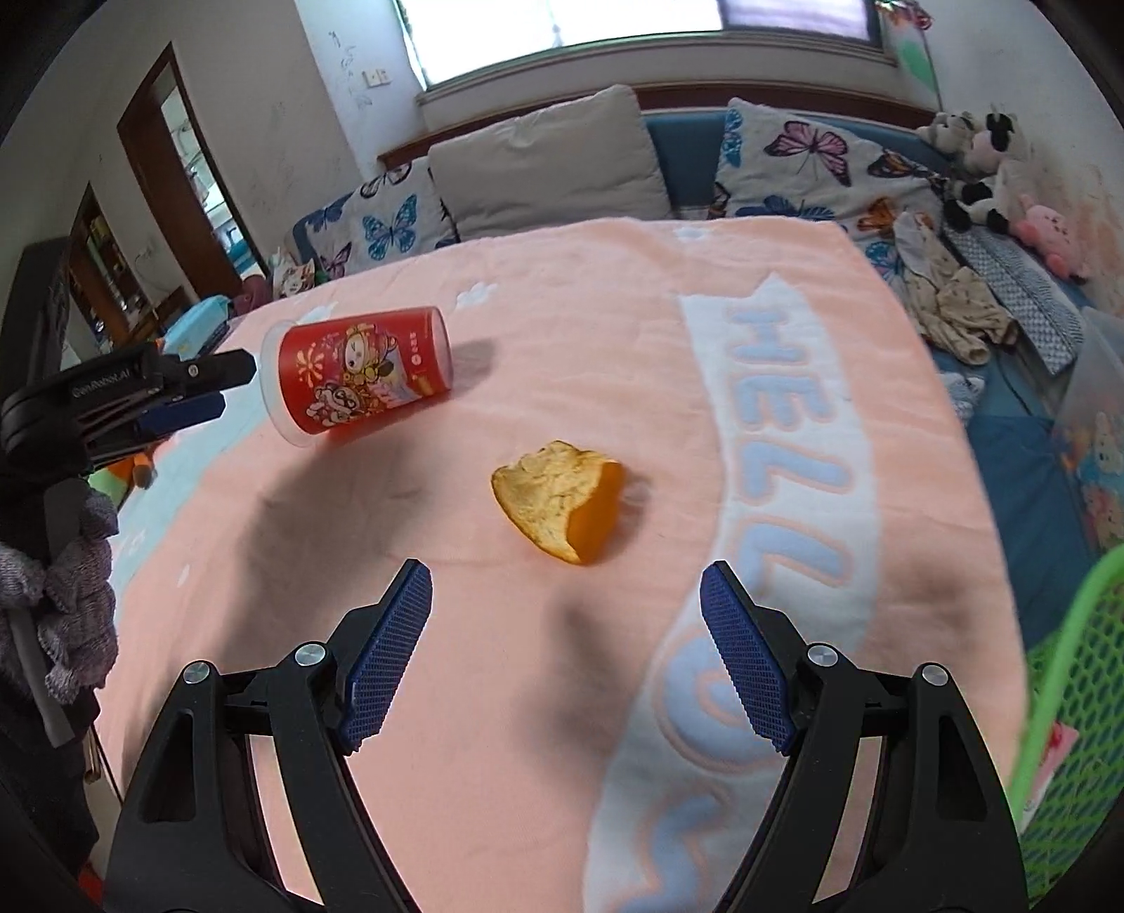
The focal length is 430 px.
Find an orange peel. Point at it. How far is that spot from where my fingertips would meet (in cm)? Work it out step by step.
Where the fingertips would meet: at (569, 572), depth ≈ 12.9 cm
Orange peel: at (559, 499), depth ≈ 16.8 cm
Forward = object depth - fingertip depth = 16.8 - 12.9 = 3.9 cm
Right of the fingertips ≈ -0.4 cm
Down from the fingertips ≈ -1.8 cm
Total distance = √(forward² + right² + down²) = √(3.9² + (-0.4)² + (-1.8)²) = 4.3 cm
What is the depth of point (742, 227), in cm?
34.6
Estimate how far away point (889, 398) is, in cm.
18.8
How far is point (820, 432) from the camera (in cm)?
18.8
